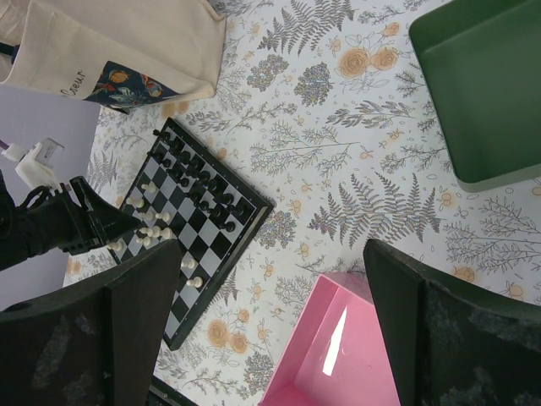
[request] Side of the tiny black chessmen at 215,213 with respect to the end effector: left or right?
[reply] left
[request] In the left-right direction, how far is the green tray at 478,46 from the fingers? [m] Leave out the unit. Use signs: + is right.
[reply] +0.22
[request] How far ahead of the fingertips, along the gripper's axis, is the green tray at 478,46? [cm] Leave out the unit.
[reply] 28
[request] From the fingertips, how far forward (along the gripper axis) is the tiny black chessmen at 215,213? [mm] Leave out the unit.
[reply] 233
